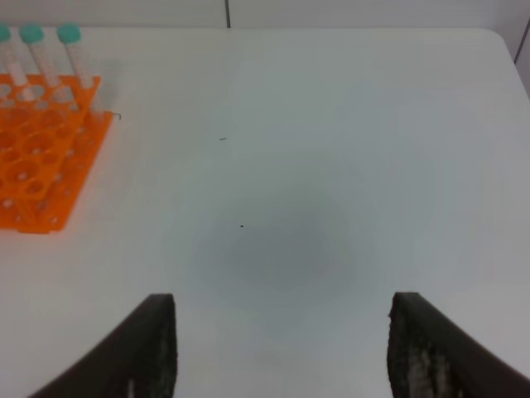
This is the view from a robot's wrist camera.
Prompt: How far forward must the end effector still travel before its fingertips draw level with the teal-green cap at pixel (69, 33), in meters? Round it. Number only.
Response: 0.40

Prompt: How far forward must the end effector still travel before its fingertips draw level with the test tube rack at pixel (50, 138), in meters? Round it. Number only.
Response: 0.35

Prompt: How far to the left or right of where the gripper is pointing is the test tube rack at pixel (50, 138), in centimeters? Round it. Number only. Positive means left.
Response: 19

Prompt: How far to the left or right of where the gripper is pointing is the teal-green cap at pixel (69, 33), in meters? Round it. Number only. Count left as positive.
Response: 0.17

